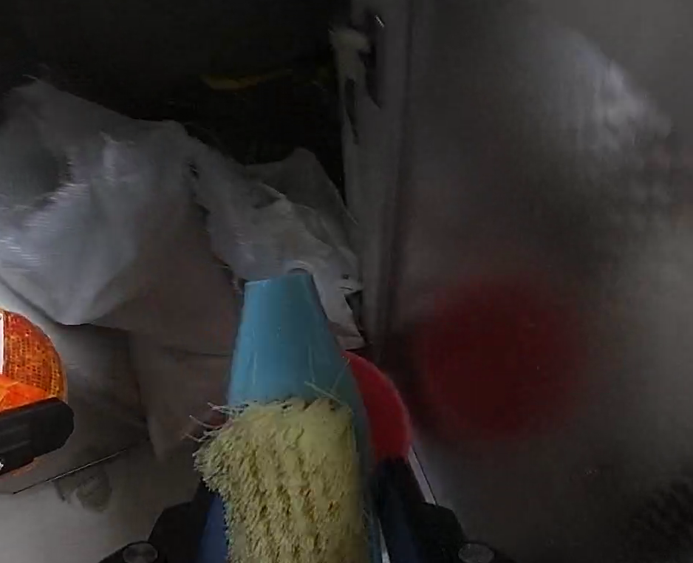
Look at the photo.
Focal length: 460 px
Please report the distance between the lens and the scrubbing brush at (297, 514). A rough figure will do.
8 centimeters

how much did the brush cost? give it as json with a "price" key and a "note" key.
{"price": null, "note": "can't tell the price from a photo"}

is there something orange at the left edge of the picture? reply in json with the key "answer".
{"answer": "yes"}

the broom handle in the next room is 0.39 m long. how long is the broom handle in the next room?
it's 0.39 m long.

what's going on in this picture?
a gripper is holding a blue brush with pale yellow bristles, with crumpled whitish plastic and something red behind it, a shiny metal surface on the right and something orange on the left.

